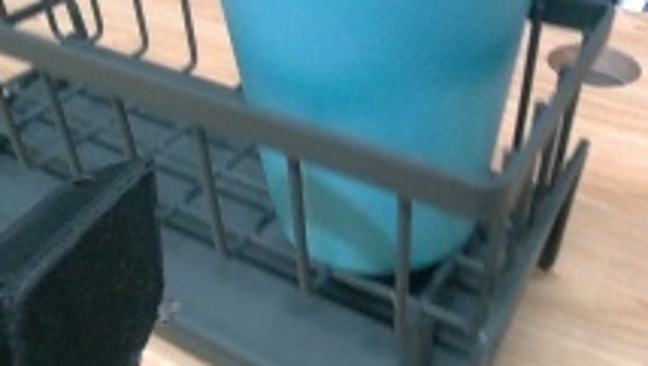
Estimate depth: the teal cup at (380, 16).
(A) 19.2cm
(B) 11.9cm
B
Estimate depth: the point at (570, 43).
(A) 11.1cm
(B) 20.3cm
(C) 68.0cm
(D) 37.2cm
D
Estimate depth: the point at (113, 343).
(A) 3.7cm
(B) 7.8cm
B
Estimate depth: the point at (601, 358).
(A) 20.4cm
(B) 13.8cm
A
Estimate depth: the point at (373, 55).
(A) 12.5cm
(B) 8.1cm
A
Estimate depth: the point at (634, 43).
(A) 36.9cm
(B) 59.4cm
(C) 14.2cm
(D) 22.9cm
A
